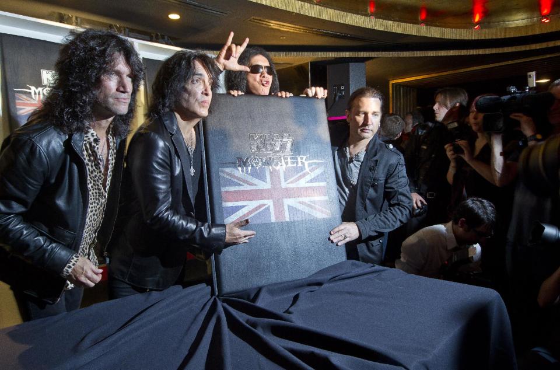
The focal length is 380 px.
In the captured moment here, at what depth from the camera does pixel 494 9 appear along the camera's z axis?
5.87 m

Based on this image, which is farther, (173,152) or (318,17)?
(318,17)

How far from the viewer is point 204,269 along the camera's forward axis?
332 centimetres

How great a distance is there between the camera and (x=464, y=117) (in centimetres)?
288

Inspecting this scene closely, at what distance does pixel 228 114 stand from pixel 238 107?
58 mm

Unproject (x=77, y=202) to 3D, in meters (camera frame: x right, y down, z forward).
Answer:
(-0.68, 0.06, 1.28)

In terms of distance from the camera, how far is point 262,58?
86.4 inches

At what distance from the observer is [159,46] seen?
113 inches

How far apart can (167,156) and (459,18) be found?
6.32 m

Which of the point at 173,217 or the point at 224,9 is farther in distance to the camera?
the point at 224,9

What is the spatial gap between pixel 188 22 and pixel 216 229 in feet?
13.9

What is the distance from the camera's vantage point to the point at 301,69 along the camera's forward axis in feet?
22.4

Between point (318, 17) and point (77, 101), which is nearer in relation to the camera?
point (77, 101)

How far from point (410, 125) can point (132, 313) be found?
199 inches

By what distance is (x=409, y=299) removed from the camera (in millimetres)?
1202

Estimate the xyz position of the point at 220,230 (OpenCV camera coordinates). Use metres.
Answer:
(-0.21, 0.16, 1.33)

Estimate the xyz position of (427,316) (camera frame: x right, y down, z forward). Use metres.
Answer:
(0.42, 0.37, 1.09)

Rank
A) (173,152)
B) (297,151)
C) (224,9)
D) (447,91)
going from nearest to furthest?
(173,152)
(297,151)
(447,91)
(224,9)

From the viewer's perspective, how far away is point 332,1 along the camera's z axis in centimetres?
529

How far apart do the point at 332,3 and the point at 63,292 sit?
5.10 m

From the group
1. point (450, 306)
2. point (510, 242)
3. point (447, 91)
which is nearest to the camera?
point (450, 306)

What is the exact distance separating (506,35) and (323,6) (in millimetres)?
3055

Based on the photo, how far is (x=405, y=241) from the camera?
248 centimetres
